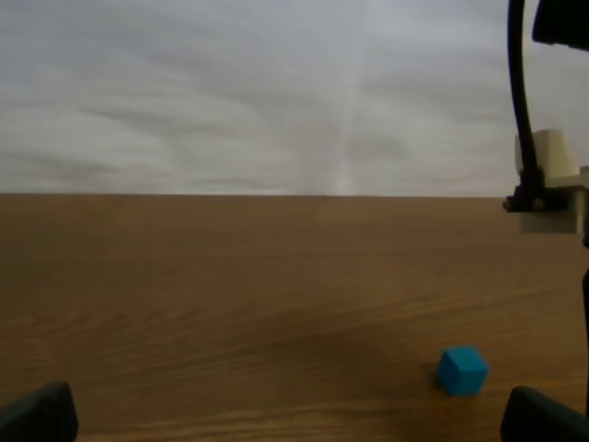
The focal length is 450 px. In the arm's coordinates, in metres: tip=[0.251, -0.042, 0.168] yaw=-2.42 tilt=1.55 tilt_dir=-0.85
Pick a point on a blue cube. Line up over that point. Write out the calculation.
Blue cube: at (463, 371)
Spot straight below the gripper: below the image
Gap right in the image ≈ 0.142 m
Gap up in the image ≈ 0.195 m
Image right, in the arm's axes = (cos(yaw), sin(yaw)) = (cos(-2.42), sin(-2.42)) = (-0.751, -0.661)
Image up, in the arm's axes = (-sin(yaw), cos(yaw)) = (0.661, -0.751)
Move = gap right × image right + gap up × image up = 0.142 × (-0.751, -0.661) + 0.195 × (0.661, -0.751) = (0.022, -0.240) m
Target = tip + move = (0.251, -0.042) + (0.022, -0.240) = (0.273, -0.282) m
Length of the move = √(0.022² + (-0.240)²) = 0.241 m
Lined up to begin with (within 0.02 m)? 0.241 ≥ 0.02, so no
